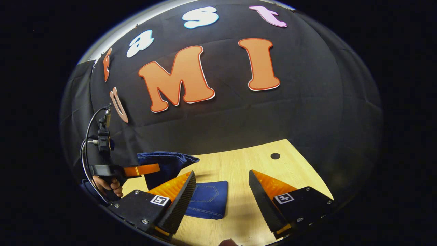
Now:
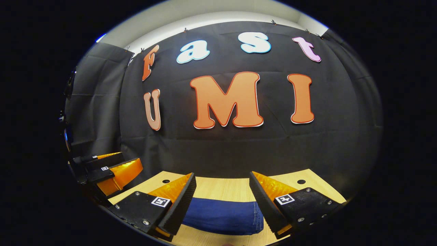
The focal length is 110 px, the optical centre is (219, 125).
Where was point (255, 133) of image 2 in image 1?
[210, 106]
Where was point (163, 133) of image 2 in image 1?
[132, 123]
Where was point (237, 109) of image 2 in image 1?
[184, 86]
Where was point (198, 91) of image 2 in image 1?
[146, 78]
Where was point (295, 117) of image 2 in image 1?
[254, 83]
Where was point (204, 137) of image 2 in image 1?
[165, 119]
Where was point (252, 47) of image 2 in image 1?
[197, 22]
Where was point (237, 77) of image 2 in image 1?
[179, 55]
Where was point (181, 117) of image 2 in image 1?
[141, 105]
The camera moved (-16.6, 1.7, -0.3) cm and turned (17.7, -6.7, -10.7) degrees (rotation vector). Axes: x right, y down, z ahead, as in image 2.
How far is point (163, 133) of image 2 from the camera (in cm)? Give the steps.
Same point in image 1: (132, 123)
Lens distortion: too large to triangulate
Estimated depth ≈ 65.7 cm
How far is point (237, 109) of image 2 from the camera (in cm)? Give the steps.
Same point in image 1: (184, 86)
Lens distortion: too large to triangulate
Estimated depth ≈ 53.8 cm
